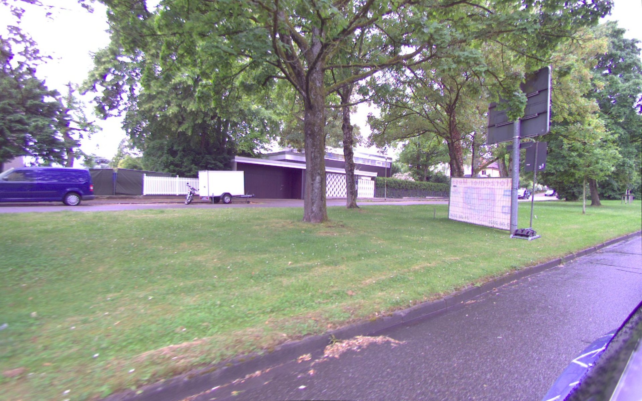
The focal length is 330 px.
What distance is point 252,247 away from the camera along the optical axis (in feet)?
23.2

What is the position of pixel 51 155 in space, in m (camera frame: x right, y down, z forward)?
(-15.75, -2.34, 19.74)

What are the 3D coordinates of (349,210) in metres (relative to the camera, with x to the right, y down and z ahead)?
(1.57, 0.64, 16.03)

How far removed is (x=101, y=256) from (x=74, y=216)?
5009 millimetres

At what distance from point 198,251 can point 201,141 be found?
72.5 feet

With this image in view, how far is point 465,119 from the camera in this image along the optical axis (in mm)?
14982

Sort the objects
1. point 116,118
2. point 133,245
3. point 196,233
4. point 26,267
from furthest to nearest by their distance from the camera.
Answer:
point 116,118 → point 196,233 → point 133,245 → point 26,267

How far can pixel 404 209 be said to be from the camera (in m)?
18.0

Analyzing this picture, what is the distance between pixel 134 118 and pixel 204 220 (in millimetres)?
16675

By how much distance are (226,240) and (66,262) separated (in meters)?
2.92

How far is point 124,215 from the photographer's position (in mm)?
10657

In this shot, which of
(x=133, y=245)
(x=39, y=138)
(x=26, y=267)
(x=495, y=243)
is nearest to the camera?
(x=26, y=267)

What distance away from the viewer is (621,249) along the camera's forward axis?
9.38m

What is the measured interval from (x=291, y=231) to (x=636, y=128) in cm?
3383

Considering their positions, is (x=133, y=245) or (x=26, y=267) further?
(x=133, y=245)

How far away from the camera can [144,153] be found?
80.4 feet

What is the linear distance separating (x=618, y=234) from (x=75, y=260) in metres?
15.9

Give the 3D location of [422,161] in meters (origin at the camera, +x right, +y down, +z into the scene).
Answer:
(16.58, -5.34, 51.94)

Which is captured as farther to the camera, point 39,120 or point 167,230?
point 39,120

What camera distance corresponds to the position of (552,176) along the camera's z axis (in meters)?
44.2

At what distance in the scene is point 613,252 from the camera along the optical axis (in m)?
9.10

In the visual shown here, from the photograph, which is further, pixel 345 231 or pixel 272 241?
pixel 345 231

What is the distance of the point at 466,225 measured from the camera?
11980 mm
